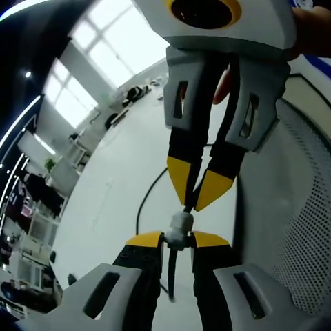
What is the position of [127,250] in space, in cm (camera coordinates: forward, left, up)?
(7.6, 2.4, -5.1)

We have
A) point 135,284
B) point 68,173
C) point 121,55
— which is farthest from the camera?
point 121,55

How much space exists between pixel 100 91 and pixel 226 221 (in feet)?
9.93

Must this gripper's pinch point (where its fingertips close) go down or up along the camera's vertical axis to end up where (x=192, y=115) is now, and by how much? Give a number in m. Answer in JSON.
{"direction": "up", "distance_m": 0.093}

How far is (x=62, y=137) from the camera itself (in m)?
3.76

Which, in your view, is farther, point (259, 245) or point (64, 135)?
point (64, 135)

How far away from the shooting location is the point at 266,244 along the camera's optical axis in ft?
0.67

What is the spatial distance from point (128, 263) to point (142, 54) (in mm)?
2504

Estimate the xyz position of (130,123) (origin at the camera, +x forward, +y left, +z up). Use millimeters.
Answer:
(1063, 275, 323)

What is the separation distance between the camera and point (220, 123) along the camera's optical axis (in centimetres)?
49.1

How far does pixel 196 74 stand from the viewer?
0.262 feet

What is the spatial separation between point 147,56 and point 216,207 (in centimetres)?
237.3

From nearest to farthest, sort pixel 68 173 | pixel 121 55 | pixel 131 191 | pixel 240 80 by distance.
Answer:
pixel 240 80
pixel 131 191
pixel 68 173
pixel 121 55

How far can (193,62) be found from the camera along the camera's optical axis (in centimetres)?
7.7

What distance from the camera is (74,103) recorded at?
108.47 inches

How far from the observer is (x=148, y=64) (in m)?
1.92

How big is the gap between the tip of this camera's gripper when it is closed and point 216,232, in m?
0.22

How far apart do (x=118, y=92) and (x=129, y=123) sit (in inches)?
69.60

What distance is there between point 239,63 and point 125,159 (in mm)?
718

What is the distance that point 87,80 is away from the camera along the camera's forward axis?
2.22 m

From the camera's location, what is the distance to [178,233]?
0.10 m

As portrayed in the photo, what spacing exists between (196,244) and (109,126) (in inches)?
61.96

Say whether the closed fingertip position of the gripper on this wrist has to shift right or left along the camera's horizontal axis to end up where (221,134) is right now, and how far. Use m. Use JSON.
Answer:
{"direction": "right", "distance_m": 0.023}

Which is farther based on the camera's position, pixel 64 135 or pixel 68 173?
pixel 64 135

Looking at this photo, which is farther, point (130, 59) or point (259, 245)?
point (130, 59)

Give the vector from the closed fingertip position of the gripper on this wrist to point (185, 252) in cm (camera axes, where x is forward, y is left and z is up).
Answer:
(18.1, -3.2, -14.5)

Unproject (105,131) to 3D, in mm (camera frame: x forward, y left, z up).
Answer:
(1477, 658, 372)
